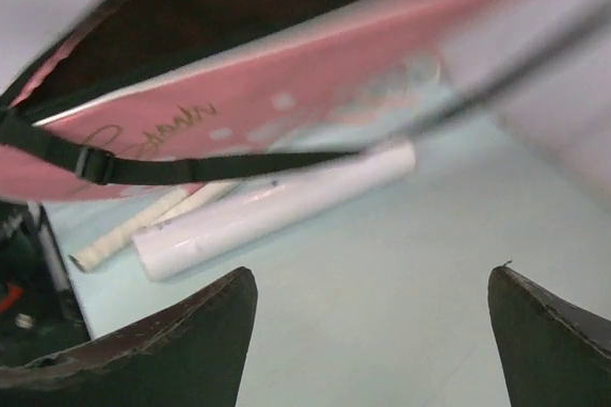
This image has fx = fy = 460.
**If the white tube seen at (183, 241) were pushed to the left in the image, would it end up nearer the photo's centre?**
no

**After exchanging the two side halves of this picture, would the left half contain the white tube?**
no

